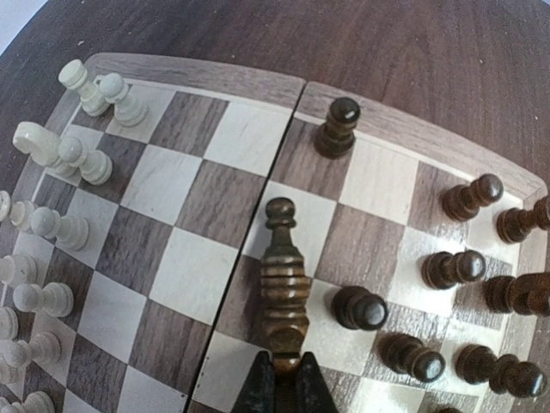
Give me the range from the camera to the board seen at [206, 76]. Use a full sentence. -> From the viewpoint of this photo, the board seen at [206, 76] is 12.9 cm away.
Give me the range from the camera to the spot at pixel [465, 41]. Use a full sentence. -> From the viewpoint of this photo, the spot at pixel [465, 41] is 16.9 cm away.
Give me the range from the camera to the spot at pixel [334, 342]. Use a full sentence. -> From the viewpoint of this photo, the spot at pixel [334, 342] is 9.8 cm away.
Give me the range from the camera to the spot at pixel [38, 148]. Use a full sentence. -> From the viewpoint of this photo, the spot at pixel [38, 148] is 9.2 cm away.
